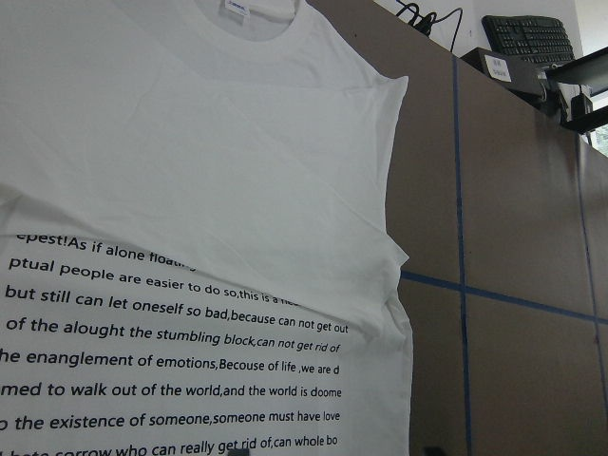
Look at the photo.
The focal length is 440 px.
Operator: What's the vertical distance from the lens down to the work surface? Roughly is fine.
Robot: The camera is at 39 centimeters.
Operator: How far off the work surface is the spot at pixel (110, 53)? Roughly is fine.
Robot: It's 0 centimeters up.
